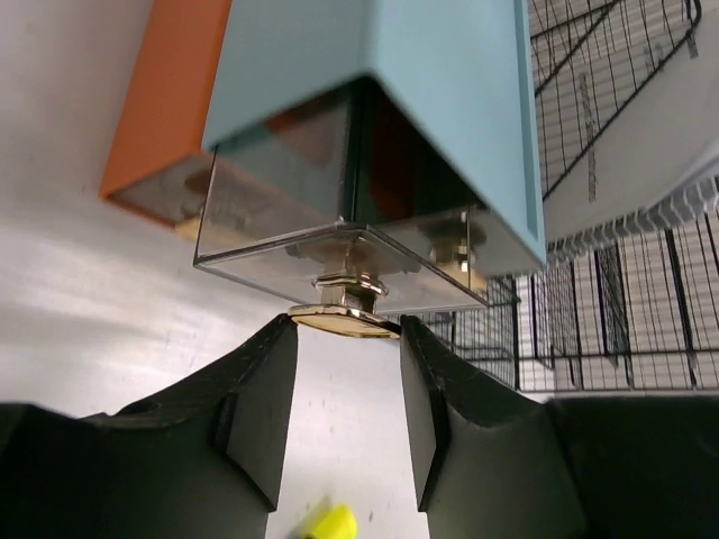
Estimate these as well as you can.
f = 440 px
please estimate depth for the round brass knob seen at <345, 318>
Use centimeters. 12.8cm
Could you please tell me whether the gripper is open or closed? The gripper is partly open, with its fingertips at either side of a metal knob.
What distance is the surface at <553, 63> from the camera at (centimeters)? 40.1cm
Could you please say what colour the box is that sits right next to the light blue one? Orange
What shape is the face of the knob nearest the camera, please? Round and flat
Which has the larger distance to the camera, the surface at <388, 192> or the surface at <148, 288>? the surface at <148, 288>
